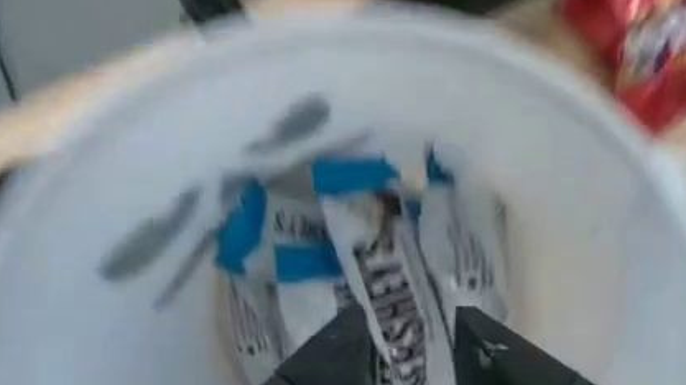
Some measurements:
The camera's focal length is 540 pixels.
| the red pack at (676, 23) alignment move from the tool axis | 4.1 inches to the right and 2.5 inches up |
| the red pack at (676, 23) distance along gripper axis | 4.6 inches |
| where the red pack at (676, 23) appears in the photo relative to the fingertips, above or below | above |
